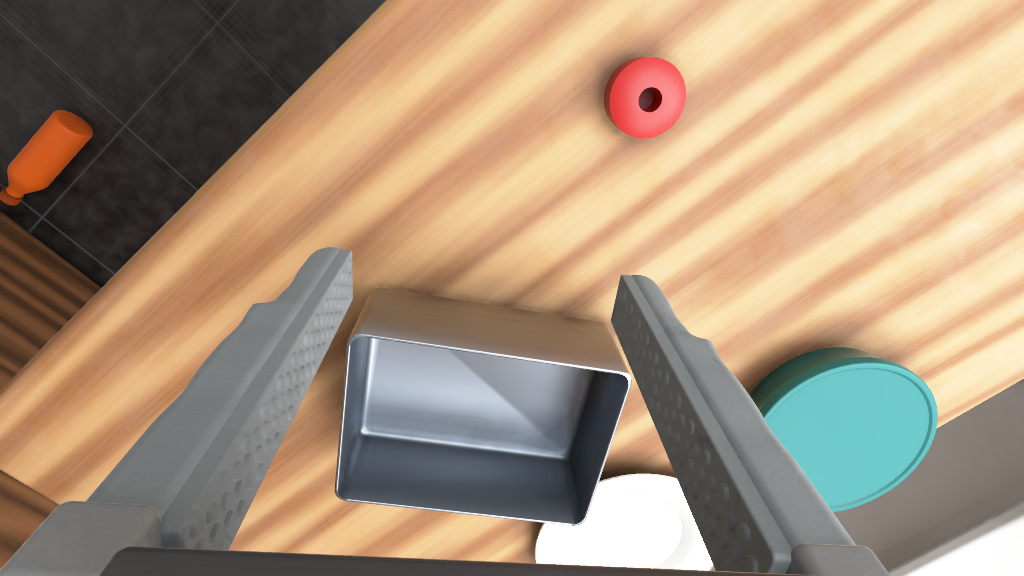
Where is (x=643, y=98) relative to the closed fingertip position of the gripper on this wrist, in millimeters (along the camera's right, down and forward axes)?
(100, -132, 211)

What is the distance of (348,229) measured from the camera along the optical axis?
1.356ft

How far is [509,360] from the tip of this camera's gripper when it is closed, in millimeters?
303

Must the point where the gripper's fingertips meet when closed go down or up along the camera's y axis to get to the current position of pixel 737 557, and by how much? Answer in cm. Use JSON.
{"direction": "down", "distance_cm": 4.3}

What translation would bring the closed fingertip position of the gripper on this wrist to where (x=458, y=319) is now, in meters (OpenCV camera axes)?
(-0.032, 0.024, 0.238)

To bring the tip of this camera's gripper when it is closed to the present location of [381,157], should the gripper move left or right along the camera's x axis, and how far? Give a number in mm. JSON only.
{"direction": "left", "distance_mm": 87}

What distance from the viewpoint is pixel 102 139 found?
113.4 cm

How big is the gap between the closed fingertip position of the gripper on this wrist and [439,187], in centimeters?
25.1

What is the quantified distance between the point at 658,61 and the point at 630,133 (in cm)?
4.8

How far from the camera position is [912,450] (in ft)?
1.579

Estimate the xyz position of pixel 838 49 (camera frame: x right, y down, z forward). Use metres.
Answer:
(0.227, -0.166, 0.378)

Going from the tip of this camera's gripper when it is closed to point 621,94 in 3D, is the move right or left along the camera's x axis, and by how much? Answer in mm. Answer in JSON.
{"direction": "right", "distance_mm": 80}

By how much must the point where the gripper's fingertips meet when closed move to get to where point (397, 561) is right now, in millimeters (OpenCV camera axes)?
(-5, 30, -109)

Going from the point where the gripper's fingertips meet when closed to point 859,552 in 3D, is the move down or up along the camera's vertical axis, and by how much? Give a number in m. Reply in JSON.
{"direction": "down", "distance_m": 0.038}

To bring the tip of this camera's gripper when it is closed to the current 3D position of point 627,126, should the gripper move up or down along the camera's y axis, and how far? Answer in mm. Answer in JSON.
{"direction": "up", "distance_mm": 109}

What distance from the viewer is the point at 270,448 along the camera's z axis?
0.331 feet

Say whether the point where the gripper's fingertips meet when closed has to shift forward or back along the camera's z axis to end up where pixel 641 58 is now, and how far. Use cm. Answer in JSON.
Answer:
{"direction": "forward", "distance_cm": 18.9}

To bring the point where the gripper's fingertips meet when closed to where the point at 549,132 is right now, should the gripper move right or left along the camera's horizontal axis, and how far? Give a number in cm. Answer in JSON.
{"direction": "right", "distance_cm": 3.5}

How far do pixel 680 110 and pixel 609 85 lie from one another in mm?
51

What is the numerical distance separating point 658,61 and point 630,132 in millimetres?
47
